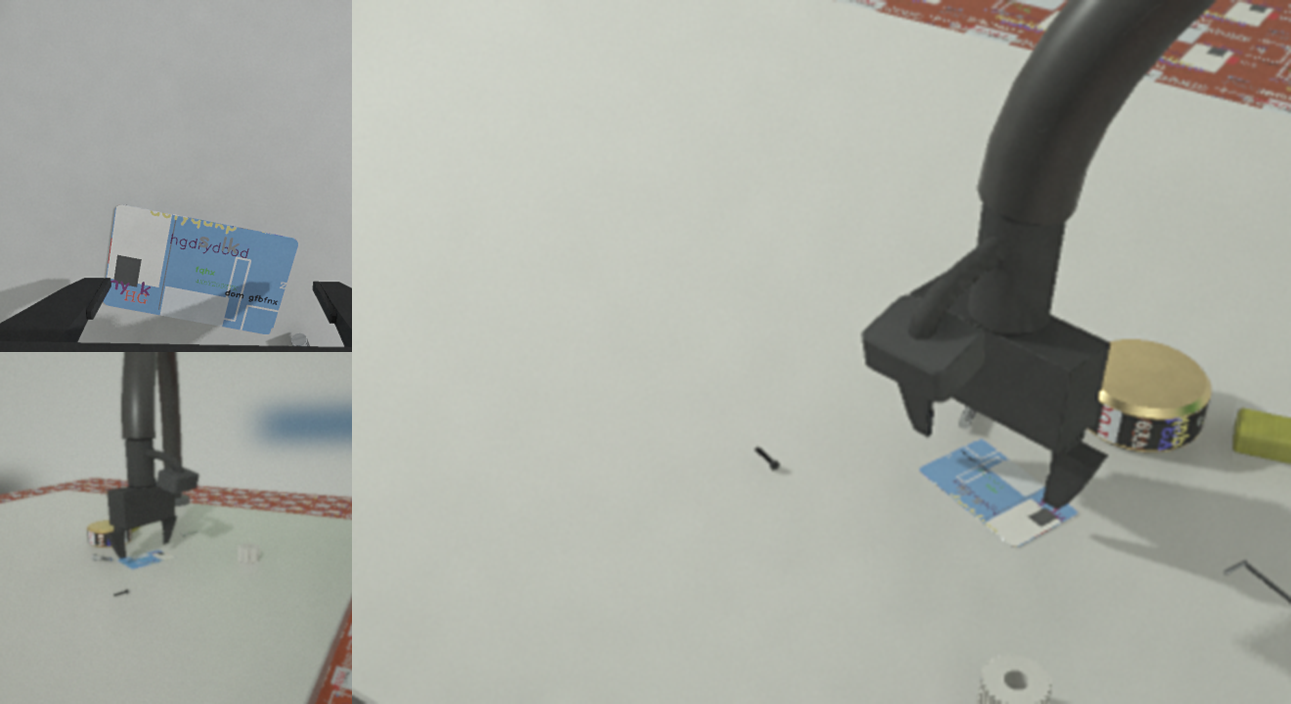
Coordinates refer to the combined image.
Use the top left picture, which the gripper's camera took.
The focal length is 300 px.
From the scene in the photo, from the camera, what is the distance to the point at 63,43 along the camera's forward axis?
0.127 meters

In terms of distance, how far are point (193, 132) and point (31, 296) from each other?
0.116 m

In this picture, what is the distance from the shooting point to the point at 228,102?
123mm

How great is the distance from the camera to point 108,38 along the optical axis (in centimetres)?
12.4

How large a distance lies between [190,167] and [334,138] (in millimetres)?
63

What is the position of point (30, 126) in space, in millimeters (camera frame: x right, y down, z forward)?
(-62, -21, 137)

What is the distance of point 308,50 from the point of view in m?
0.114

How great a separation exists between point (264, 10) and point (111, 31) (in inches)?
2.40

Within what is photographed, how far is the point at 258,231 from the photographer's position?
0.135 m

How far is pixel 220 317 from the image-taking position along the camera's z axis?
148mm

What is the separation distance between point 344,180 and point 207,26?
0.286ft

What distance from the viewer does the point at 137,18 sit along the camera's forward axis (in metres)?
0.120

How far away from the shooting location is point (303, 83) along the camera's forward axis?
0.117m

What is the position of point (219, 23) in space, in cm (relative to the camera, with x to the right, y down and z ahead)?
(1.7, -6.0, 11.6)
